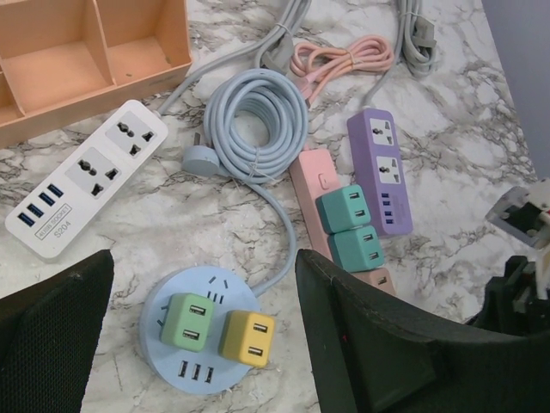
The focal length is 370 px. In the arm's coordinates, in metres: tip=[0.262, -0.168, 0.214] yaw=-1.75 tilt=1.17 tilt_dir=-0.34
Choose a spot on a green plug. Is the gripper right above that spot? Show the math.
Green plug: pixel (187, 323)
Going straight down, the gripper lands at: (126, 287)
Offset right in the image ≈ 0.035 m
Offset up in the image ≈ -0.028 m
Image right, in the arm's axes = (cos(yaw), sin(yaw)) = (cos(-1.75), sin(-1.75)) = (-0.178, -0.984)
Image up, in the arm's axes = (-sin(yaw), cos(yaw)) = (0.984, -0.178)
Move = offset right × image right + offset up × image up = 0.035 × (-0.178, -0.984) + (-0.028) × (0.984, -0.178) = (-0.034, -0.029) m
Target = tip + move = (0.262, -0.168) + (-0.034, -0.029) = (0.228, -0.197) m
Distance to move = √((-0.034)² + (-0.029)²) = 0.045 m
Lined up (within 0.02 m)? 0.045 ≥ 0.02, so no
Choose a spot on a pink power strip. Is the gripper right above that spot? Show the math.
Pink power strip: pixel (314, 175)
Going straight down, the gripper lands at: (126, 287)
Offset right in the image ≈ 0.187 m
Offset up in the image ≈ 0.121 m
Image right, in the arm's axes = (cos(yaw), sin(yaw)) = (cos(-1.75), sin(-1.75)) = (-0.178, -0.984)
Image up, in the arm's axes = (-sin(yaw), cos(yaw)) = (0.984, -0.178)
Move = offset right × image right + offset up × image up = 0.187 × (-0.178, -0.984) + 0.121 × (0.984, -0.178) = (0.086, -0.206) m
Target = tip + move = (0.262, -0.168) + (0.086, -0.206) = (0.348, -0.374) m
Distance to move = √(0.086² + (-0.206)²) = 0.223 m
Lined up (within 0.02 m)? 0.223 ≥ 0.02, so no
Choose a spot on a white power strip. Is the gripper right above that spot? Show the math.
White power strip: pixel (65, 201)
Going straight down, the gripper lands at: (126, 287)
Offset right in the image ≈ -0.057 m
Offset up in the image ≈ 0.064 m
Image right, in the arm's axes = (cos(yaw), sin(yaw)) = (cos(-1.75), sin(-1.75)) = (-0.178, -0.984)
Image up, in the arm's axes = (-sin(yaw), cos(yaw)) = (0.984, -0.178)
Move = offset right × image right + offset up × image up = -0.057 × (-0.178, -0.984) + 0.064 × (0.984, -0.178) = (0.073, 0.045) m
Target = tip + move = (0.262, -0.168) + (0.073, 0.045) = (0.335, -0.123) m
Distance to move = √(0.073² + 0.045²) = 0.086 m
Lined up (within 0.02 m)? 0.086 ≥ 0.02, so no
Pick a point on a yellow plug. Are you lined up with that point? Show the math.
Yellow plug: pixel (245, 344)
Going straight down, the gripper lands at: (126, 287)
Offset right in the image ≈ 0.081 m
Offset up in the image ≈ -0.045 m
Image right, in the arm's axes = (cos(yaw), sin(yaw)) = (cos(-1.75), sin(-1.75)) = (-0.178, -0.984)
Image up, in the arm's axes = (-sin(yaw), cos(yaw)) = (0.984, -0.178)
Move = offset right × image right + offset up × image up = 0.081 × (-0.178, -0.984) + (-0.045) × (0.984, -0.178) = (-0.059, -0.072) m
Target = tip + move = (0.262, -0.168) + (-0.059, -0.072) = (0.203, -0.240) m
Distance to move = √((-0.059)² + (-0.072)²) = 0.093 m
Lined up (within 0.02 m)? 0.093 ≥ 0.02, so no
